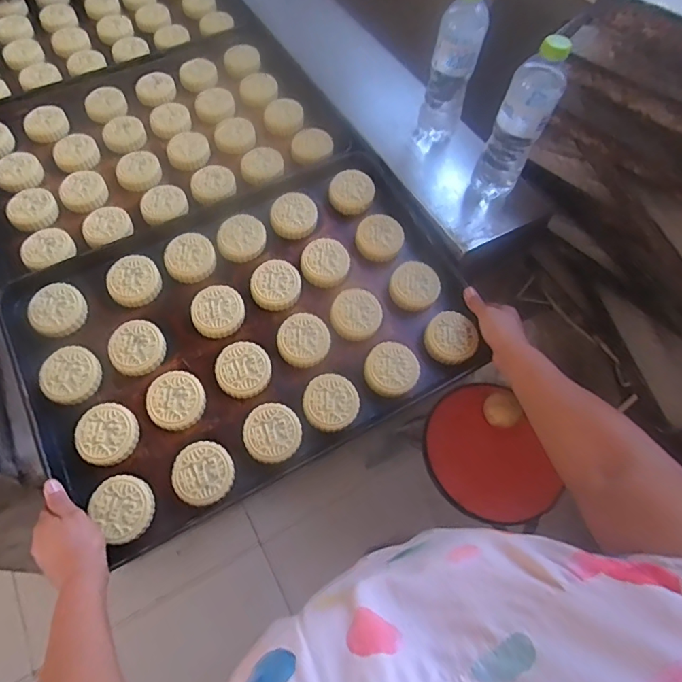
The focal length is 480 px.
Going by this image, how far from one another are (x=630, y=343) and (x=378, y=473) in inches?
32.52

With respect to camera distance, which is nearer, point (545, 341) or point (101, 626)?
point (101, 626)

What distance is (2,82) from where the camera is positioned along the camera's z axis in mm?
815

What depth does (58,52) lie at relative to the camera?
869mm

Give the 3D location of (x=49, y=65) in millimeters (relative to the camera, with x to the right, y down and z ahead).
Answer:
(-556, -526, 842)

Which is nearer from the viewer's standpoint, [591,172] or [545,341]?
[591,172]

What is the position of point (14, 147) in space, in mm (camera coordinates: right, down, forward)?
(-565, -335, 769)

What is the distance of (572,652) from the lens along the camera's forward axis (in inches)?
9.92

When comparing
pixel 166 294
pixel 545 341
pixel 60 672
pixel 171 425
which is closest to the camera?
pixel 60 672

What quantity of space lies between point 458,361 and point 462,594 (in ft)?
1.295

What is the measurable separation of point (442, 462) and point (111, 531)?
0.665 metres

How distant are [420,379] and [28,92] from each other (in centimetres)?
87.2

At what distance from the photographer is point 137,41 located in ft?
2.932

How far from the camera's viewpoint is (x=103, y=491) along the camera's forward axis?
546mm

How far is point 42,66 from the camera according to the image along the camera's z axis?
84.1 cm

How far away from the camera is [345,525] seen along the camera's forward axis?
1434 mm

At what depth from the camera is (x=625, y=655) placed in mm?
239

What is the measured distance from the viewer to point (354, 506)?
145.0 centimetres

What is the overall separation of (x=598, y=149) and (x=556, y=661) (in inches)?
29.44

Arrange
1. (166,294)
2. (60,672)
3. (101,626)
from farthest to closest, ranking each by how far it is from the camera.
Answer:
(166,294) → (101,626) → (60,672)

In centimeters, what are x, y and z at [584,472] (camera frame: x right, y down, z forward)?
(21.2, 11.4, 44.7)

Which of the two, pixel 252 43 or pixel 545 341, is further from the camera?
pixel 545 341

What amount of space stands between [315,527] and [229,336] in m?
0.939
